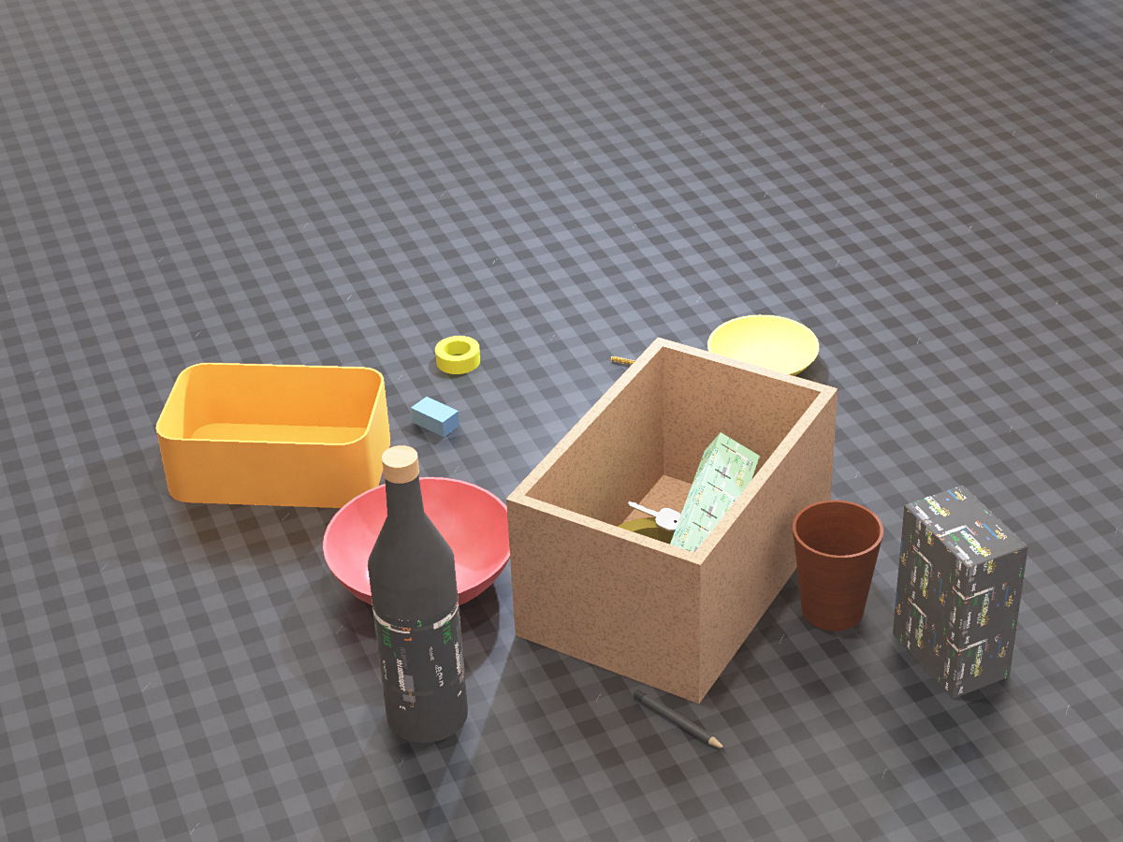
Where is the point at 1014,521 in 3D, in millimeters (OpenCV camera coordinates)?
(468, 104, 1965)

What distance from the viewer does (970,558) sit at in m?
1.676

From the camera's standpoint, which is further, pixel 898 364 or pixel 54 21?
pixel 54 21

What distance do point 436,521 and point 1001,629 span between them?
587mm

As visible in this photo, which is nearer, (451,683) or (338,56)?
(451,683)

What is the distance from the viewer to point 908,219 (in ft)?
8.080

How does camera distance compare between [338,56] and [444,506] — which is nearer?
[444,506]

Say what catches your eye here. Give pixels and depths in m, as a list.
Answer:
- pen (677, 718): 1.742 m
- block (435, 416): 2.114 m

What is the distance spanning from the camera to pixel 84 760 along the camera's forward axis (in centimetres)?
173.8

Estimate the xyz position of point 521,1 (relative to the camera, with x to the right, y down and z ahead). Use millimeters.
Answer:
(-64, -675, 3056)

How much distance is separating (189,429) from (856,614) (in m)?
0.777

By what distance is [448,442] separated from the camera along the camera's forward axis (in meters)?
2.110

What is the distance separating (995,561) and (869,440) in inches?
16.62

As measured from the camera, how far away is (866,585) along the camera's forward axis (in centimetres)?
181.3

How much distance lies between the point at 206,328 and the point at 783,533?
82.6 cm

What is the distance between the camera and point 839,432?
2.098m

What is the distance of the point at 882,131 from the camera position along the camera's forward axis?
8.722 feet

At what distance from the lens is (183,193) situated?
258.7cm
